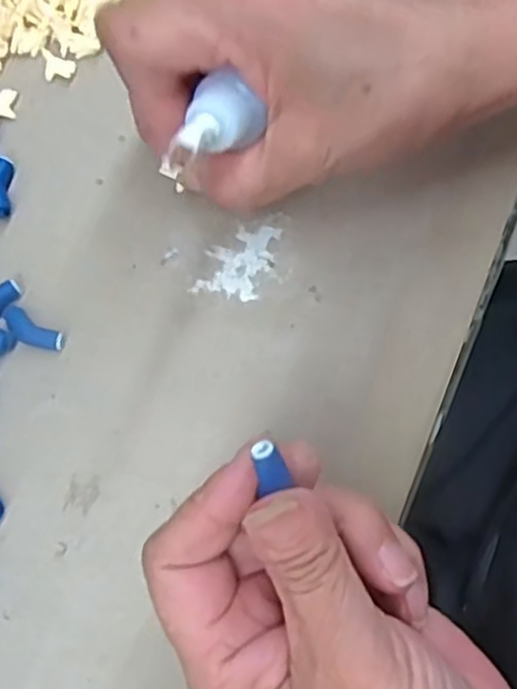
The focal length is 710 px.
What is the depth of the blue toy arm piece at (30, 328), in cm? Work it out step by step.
Edge pixels: (3, 314), (61, 350)
Real size ≈ 2.5 cm
Size in the image = √((61 − 3)² + (350 − 314)²) = 68 px
Distance from the camera = focal length × real size ÷ size in the image = 710 × 2.5 ÷ 68 = 26.1 cm
